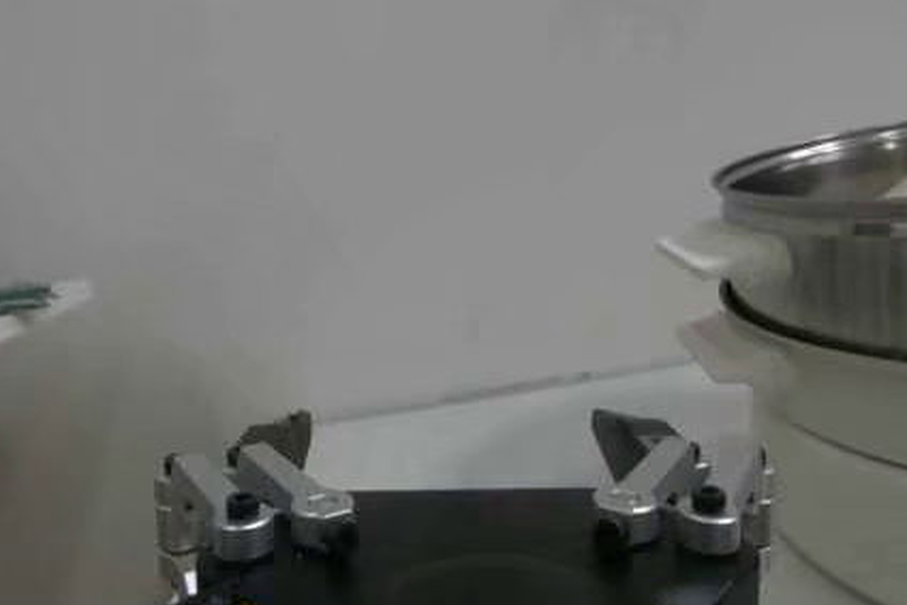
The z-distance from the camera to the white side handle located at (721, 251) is 0.365 m.
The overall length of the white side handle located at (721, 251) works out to 0.071 m.
